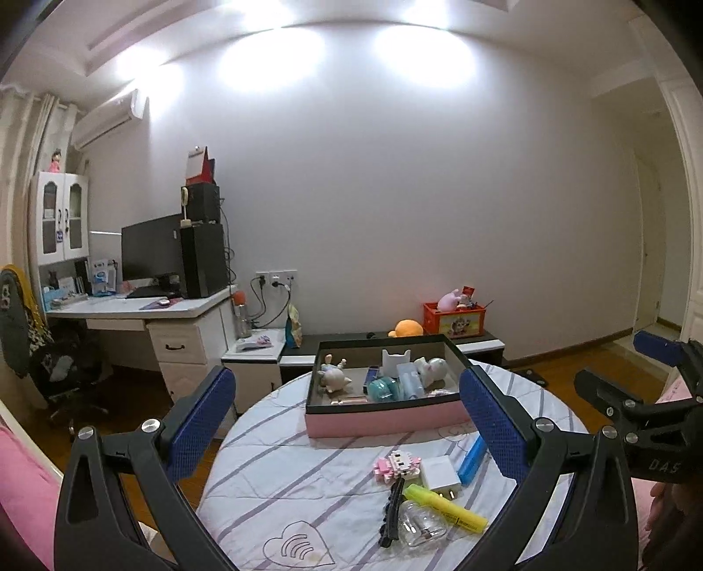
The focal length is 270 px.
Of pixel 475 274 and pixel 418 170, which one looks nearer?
pixel 418 170

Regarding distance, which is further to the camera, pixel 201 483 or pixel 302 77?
pixel 302 77

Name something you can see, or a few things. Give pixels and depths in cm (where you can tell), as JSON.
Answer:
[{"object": "yellow highlighter", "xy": [445, 504], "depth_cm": 19.6}, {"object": "black hair clip", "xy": [393, 512], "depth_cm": 19.8}, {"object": "blue case", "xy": [472, 460], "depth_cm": 25.3}, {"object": "round table", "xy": [272, 486], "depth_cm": 24.9}, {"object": "clear bottle", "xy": [420, 525]}, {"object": "white charger plug", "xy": [440, 476], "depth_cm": 23.9}]

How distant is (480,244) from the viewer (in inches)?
58.99

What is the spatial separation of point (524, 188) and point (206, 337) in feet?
6.723

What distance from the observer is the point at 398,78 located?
50.32 inches

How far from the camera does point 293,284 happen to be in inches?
59.88

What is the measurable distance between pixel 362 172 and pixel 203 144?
1014 mm

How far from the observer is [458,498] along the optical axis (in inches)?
8.44

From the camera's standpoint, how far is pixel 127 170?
1349 mm

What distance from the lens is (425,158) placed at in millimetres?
1391

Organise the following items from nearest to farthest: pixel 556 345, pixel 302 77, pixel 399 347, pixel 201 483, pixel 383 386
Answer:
pixel 383 386
pixel 399 347
pixel 201 483
pixel 302 77
pixel 556 345

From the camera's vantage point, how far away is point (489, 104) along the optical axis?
4.290ft

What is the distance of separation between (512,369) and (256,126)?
2343 millimetres

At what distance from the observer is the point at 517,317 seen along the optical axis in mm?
1598

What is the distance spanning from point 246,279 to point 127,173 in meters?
1.283

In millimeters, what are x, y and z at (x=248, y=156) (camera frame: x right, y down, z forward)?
(-557, -771, 1368)

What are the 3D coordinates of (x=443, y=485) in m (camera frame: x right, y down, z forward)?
(0.108, 0.214, 0.224)
